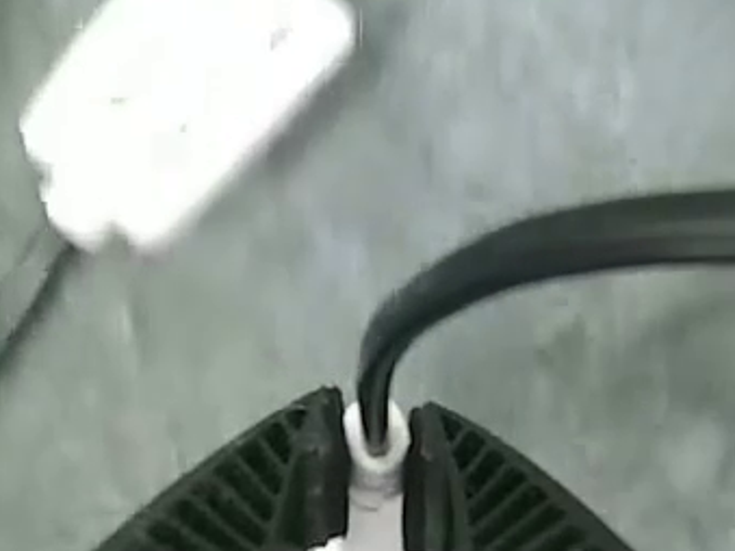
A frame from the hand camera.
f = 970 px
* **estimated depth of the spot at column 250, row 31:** 147 mm
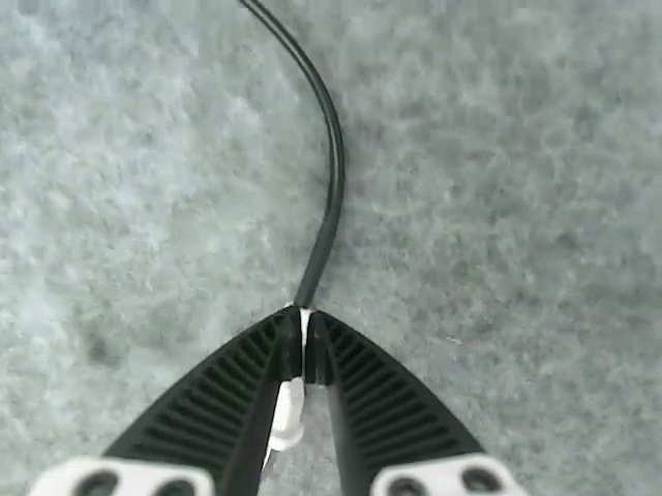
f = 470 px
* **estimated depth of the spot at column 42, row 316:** 152 mm
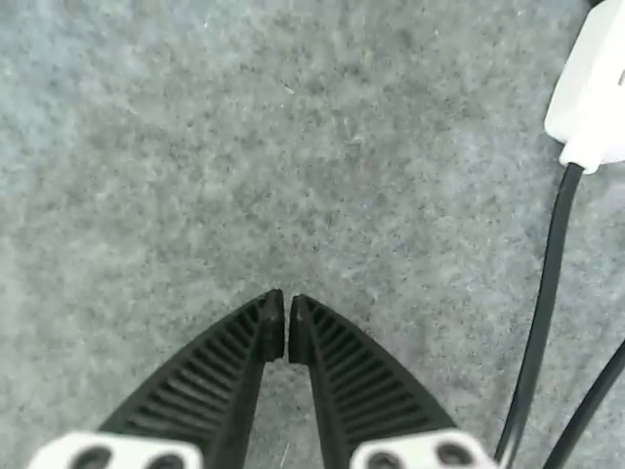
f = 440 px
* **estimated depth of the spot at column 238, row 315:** 114 mm
